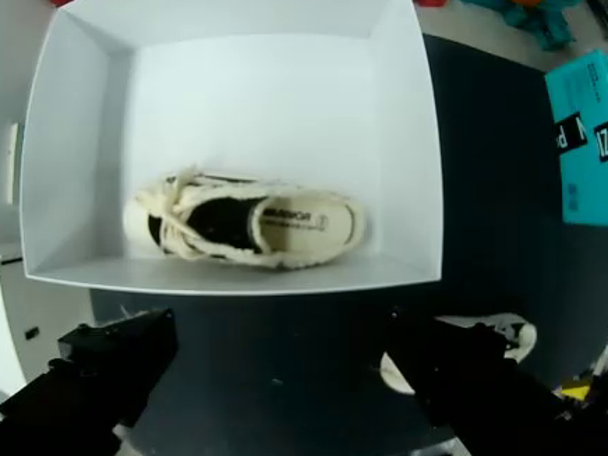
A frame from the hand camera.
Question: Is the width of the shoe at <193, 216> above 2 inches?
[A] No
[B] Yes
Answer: [B] Yes

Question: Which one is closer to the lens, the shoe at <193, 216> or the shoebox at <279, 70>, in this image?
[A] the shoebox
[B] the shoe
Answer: [B] the shoe

